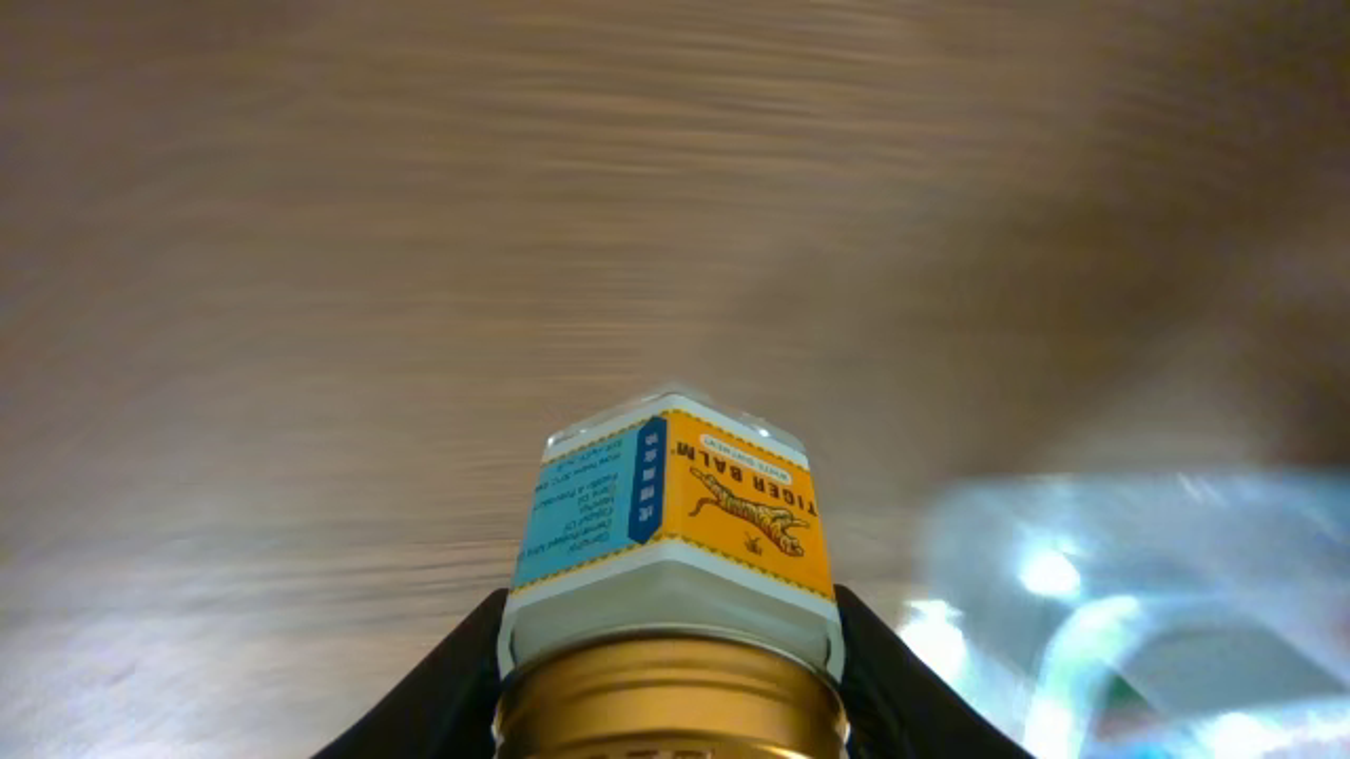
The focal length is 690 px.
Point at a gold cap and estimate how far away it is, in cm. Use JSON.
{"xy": [659, 696], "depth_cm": 6.7}
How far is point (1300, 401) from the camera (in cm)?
29.5
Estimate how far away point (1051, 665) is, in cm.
31.2
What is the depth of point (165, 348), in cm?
22.6
